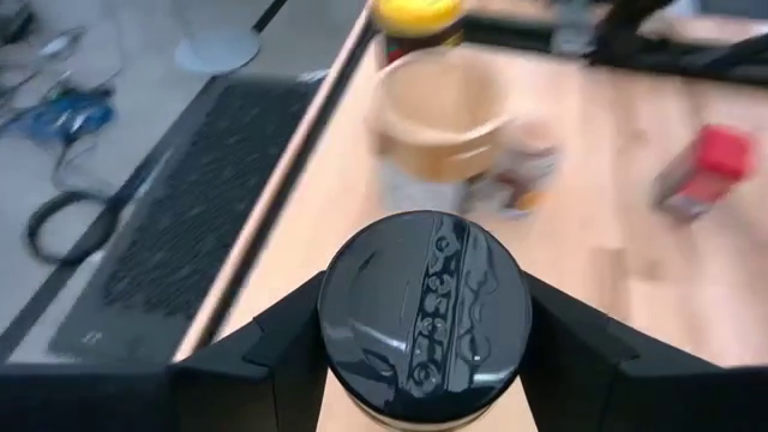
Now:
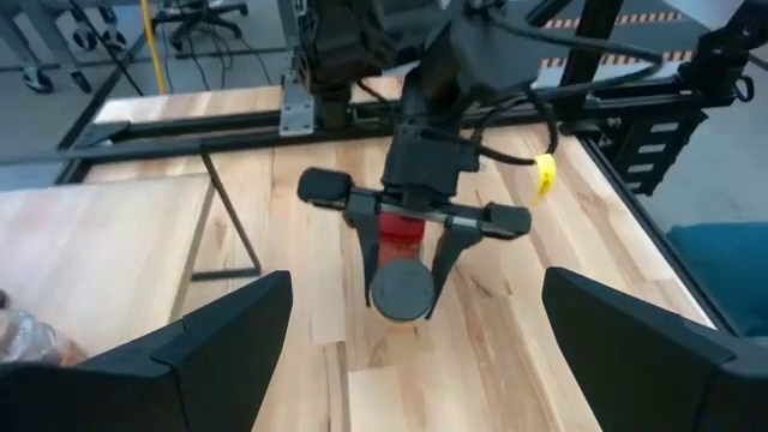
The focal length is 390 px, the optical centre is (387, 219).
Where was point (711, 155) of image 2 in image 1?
out of view
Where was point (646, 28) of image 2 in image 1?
out of view
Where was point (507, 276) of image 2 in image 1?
out of view
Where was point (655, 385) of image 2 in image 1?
on the gripper
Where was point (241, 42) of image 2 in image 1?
out of view
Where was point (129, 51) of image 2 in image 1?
out of view
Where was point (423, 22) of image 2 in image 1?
out of view
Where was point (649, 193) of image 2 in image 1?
out of view
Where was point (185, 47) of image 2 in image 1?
out of view
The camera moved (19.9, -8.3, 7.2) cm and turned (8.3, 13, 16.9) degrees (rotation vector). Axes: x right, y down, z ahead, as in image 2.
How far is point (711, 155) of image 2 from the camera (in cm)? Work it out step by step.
Match in image 1: out of view, so can't triangulate
Depth by eye ≈ 167.8 cm
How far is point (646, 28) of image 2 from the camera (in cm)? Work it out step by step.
Match in image 1: out of view, so can't triangulate
Depth by eye ≈ 239.9 cm
